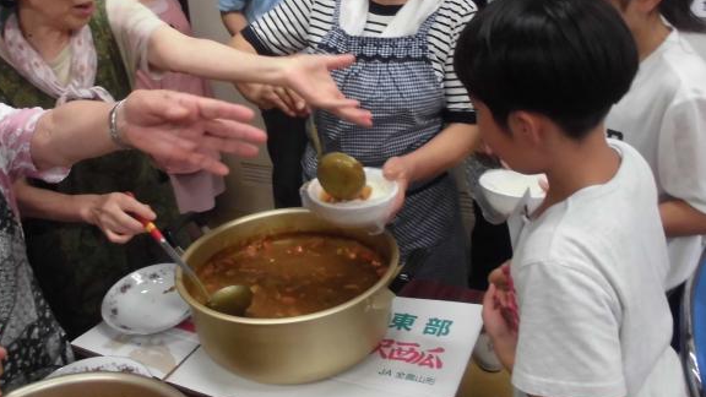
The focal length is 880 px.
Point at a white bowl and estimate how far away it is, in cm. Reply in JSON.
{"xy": [354, 207], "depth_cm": 151.5}
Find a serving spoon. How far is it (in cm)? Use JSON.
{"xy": [217, 298], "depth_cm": 144.5}
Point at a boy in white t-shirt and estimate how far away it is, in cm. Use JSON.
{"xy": [576, 227], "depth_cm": 119.7}
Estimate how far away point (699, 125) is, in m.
1.568
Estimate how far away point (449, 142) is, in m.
1.806
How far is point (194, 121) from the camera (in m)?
1.508
